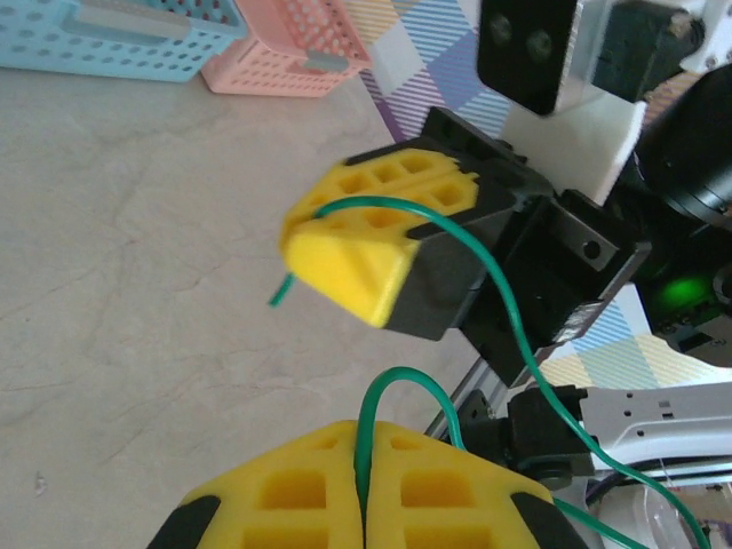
Can you tell me whether pixel <318, 256> or pixel <214, 69> is closer to the camera? Tell me briefly. -> Pixel <318, 256> is closest.
What's the distance from my viewpoint to pixel <458, 176>? Tell me briefly. -> 0.148 meters or so.
How much distance separates the camera from pixel <351, 246>? Tell me briefly. -> Maybe 0.130 meters.
Of the two, pixel <128, 367> and pixel <222, 169>, which one is farther back? Tell me briefly. -> Pixel <222, 169> is further.
Could you estimate how far pixel <117, 195> is from the camera? Tell me briefly. -> I'd say 0.323 meters.
Report the point-to-point distance between pixel <458, 176> and pixel <128, 367>. Tell me briefly. -> Roughly 0.243 meters.
